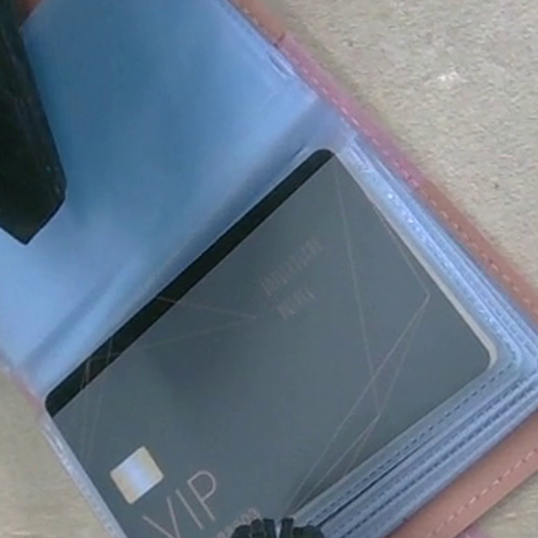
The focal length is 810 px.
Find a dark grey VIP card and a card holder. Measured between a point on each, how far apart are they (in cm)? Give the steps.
Dark grey VIP card: pixel (301, 348), depth ≈ 16.1 cm
Card holder: pixel (197, 105), depth ≈ 17.0 cm
Gap across the image ≈ 5.6 cm
Depth gap = 17.0 - 16.1 = 0.9 cm
Total distance = √(gap across the image² + depth gap²) = √(5.6² + 0.9²) = 5.7 cm
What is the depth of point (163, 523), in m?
0.17
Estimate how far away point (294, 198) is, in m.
0.16
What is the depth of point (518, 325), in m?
0.15
